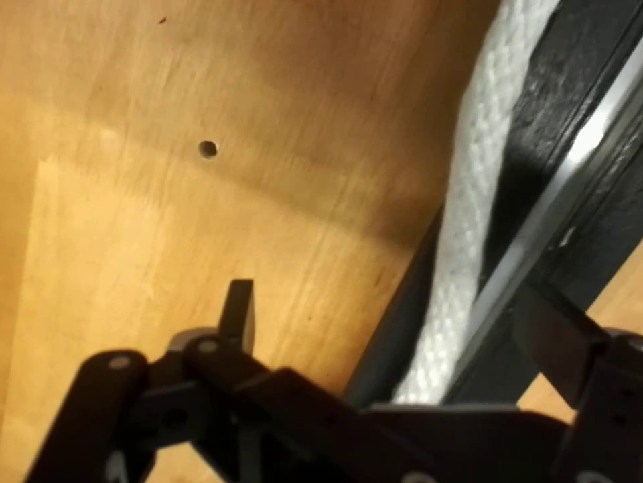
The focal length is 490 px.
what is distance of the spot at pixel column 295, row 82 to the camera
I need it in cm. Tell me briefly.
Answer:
23.1 centimeters or so.
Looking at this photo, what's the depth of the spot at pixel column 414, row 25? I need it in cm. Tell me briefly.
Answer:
Around 21.6 centimeters.
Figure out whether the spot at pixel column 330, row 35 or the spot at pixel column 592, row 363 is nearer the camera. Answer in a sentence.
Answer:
The closer one is the spot at pixel column 592, row 363.
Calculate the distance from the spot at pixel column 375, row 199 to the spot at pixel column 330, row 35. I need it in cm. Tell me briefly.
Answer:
About 8.0 centimeters, straight-line.
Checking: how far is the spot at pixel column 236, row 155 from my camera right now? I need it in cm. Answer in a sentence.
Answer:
It's 24.8 centimeters away.
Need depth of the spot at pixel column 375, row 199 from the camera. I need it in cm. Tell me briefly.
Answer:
25.1 centimeters, roughly.
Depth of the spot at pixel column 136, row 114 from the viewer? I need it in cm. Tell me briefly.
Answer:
24.5 centimeters or so.
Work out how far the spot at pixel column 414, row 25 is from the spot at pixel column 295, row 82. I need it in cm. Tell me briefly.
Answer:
About 5.8 centimeters, straight-line.
